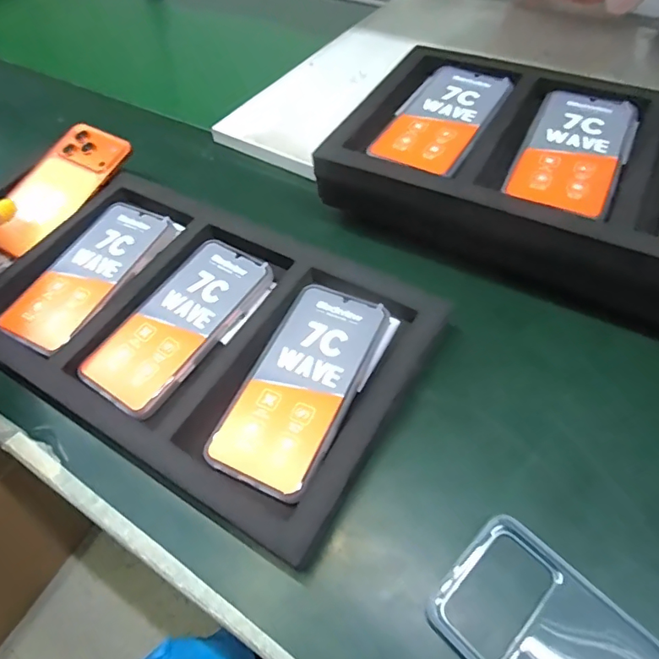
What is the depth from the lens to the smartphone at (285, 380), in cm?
36.3
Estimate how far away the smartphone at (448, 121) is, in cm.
45.4
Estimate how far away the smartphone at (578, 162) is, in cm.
41.5
